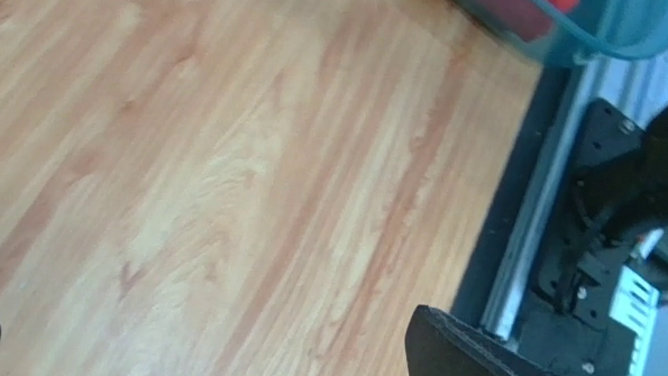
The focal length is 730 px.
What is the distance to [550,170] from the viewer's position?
0.616 metres

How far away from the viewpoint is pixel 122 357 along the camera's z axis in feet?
1.303

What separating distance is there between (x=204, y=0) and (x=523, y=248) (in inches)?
11.73

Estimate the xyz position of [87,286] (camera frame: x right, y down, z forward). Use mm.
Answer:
(-141, 56, 400)

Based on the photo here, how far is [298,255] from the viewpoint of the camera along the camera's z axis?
479 millimetres

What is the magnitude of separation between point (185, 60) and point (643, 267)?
40.1cm

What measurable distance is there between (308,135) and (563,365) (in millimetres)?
248

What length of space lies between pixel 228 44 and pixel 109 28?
0.084 meters

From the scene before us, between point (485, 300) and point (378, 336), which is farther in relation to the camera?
point (485, 300)

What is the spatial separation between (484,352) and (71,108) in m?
0.370

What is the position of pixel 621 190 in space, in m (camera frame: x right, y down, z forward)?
(0.205, 0.003, 0.575)

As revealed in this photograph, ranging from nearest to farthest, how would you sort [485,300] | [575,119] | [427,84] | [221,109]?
[221,109] < [485,300] < [427,84] < [575,119]

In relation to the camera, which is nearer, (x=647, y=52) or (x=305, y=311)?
(x=305, y=311)

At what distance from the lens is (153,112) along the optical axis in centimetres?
45.9

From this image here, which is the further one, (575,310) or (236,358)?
(575,310)

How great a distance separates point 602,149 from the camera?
64.7 cm

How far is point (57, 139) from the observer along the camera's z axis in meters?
0.419

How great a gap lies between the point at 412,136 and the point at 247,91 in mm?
134

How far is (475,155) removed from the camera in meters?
0.589

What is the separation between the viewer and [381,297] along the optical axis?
1.642 ft

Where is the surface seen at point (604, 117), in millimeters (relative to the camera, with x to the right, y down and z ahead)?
(222, -58, 664)

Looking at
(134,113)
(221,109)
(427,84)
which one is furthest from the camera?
(427,84)

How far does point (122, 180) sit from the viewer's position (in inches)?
17.02
